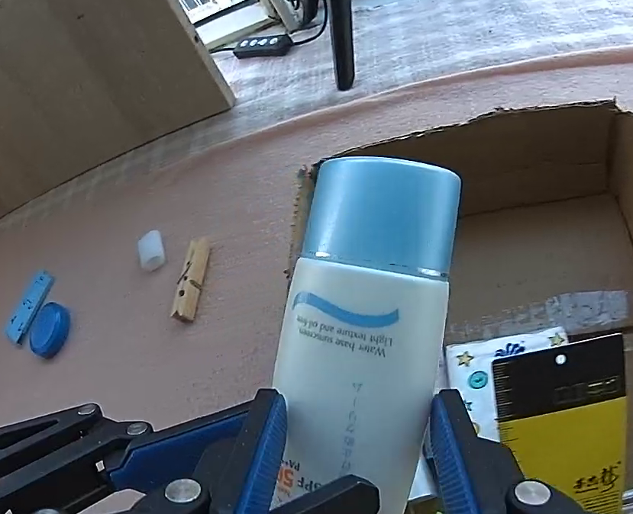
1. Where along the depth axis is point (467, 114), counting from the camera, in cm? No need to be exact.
28 cm
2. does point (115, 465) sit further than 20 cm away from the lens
no
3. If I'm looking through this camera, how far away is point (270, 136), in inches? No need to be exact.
14 in
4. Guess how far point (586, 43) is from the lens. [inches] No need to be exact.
11 in
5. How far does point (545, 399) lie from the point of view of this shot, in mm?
134 mm
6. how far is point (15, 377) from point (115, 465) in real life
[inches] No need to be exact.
12 in
